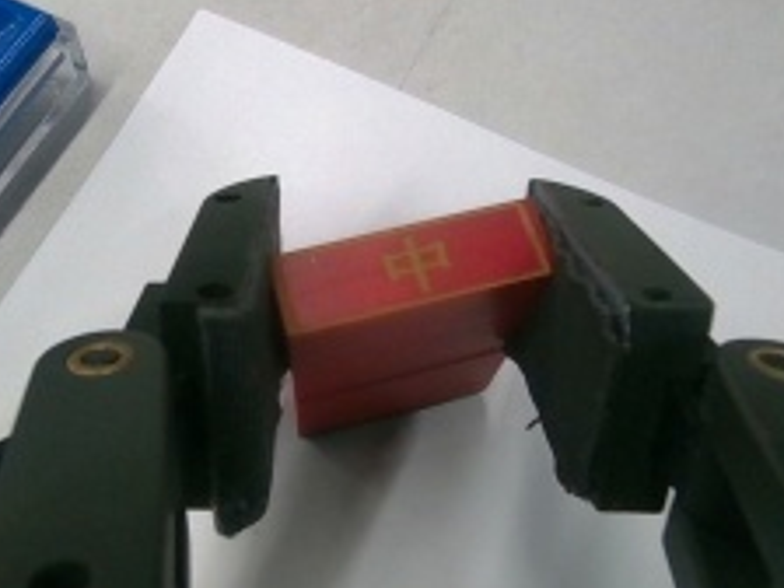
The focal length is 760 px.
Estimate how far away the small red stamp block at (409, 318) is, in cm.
8.7
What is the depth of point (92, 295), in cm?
13.1
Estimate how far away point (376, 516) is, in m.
0.120
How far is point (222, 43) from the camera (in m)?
0.152
